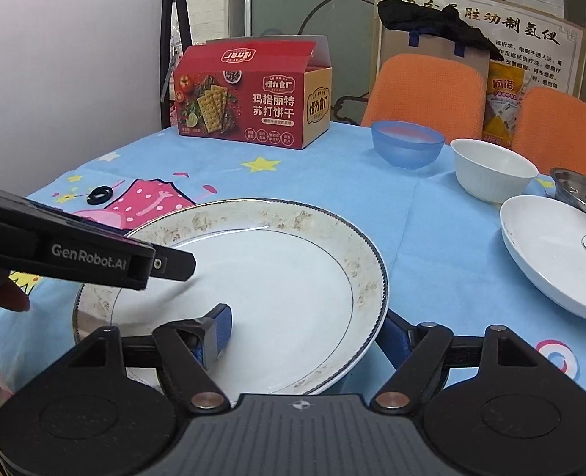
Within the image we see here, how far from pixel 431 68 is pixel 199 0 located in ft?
5.077

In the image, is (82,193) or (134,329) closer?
(134,329)

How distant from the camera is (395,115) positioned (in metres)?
0.858

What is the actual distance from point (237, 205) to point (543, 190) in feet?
1.354

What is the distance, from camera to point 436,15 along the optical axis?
2.902ft

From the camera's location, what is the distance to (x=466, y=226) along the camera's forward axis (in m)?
0.269

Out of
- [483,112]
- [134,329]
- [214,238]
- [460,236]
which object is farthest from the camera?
[483,112]

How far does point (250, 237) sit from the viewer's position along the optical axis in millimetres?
198

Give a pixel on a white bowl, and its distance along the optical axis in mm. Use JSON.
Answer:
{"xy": [493, 174], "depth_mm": 274}

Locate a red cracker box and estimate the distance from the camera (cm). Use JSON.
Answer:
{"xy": [257, 95], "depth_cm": 40.3}

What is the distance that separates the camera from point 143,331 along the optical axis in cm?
14.5

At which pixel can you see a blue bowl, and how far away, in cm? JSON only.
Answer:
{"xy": [407, 144], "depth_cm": 34.1}

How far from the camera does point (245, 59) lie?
1.293 feet

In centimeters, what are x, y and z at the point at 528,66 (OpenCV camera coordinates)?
(96.6, -70.3, 88.3)

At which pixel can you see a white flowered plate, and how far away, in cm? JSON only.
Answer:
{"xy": [565, 260], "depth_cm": 22.0}

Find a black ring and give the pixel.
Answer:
[99,195]

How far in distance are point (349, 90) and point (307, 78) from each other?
3.866ft

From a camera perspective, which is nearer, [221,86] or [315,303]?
[315,303]

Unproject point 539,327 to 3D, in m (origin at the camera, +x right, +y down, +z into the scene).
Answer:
(0.172, 0.064, 0.165)

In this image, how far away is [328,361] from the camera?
12.3 centimetres

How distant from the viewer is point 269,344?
14.0cm

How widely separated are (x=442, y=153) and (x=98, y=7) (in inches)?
27.90
